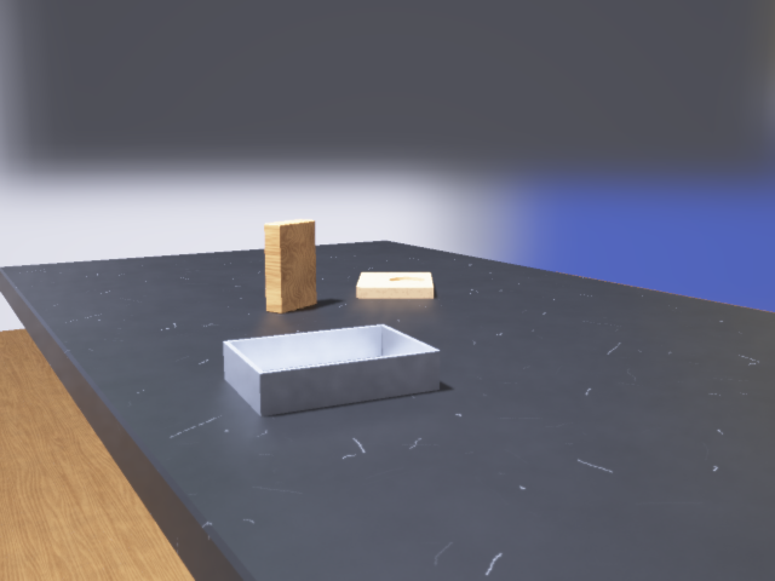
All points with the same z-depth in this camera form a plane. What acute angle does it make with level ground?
about 80°
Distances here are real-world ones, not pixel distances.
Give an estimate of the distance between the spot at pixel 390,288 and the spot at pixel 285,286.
about 10.5 cm
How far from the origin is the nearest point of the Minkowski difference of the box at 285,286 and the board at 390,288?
about 4.3 cm
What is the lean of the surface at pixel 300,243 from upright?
about 0°
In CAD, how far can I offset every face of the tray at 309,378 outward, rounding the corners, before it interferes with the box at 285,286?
about 15.5 cm
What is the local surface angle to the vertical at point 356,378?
about 0°
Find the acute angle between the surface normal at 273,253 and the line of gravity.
about 90°
